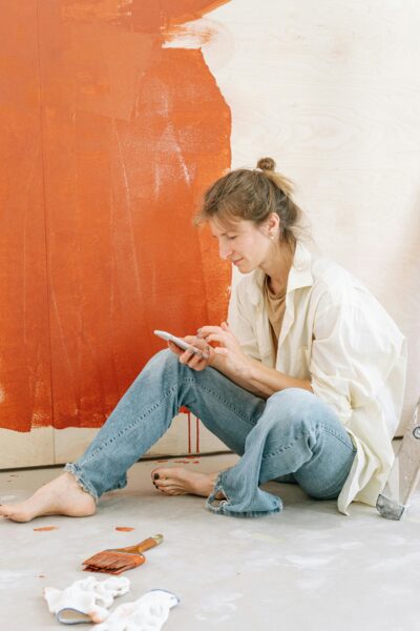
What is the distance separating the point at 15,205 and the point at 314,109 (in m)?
1.04

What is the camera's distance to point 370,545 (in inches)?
74.6

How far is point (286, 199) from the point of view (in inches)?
85.1

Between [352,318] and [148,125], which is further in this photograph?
[148,125]

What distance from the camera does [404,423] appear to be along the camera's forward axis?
3.00 m

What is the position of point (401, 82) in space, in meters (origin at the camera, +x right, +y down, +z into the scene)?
(0.67, -0.81, 2.85)

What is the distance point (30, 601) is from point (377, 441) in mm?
953

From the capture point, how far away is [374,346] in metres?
2.07

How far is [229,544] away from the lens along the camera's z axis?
190 cm

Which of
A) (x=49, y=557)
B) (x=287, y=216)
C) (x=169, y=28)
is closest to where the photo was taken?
(x=49, y=557)

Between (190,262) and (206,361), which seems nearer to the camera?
(206,361)

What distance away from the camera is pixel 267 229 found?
213cm

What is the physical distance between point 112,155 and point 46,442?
0.93 meters

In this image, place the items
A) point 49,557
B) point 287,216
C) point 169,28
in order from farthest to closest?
1. point 169,28
2. point 287,216
3. point 49,557

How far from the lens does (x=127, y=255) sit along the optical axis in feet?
8.61

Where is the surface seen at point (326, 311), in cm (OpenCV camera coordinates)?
(29, -1, 207)

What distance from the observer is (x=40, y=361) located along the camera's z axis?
8.44 ft

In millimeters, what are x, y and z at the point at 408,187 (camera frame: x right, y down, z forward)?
(706, -452, 2900)

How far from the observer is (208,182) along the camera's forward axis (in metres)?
2.69

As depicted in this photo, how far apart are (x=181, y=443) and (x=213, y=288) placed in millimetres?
530

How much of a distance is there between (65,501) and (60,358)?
0.62 metres

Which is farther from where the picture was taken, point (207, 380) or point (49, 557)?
point (207, 380)

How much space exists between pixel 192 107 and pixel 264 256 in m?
0.73
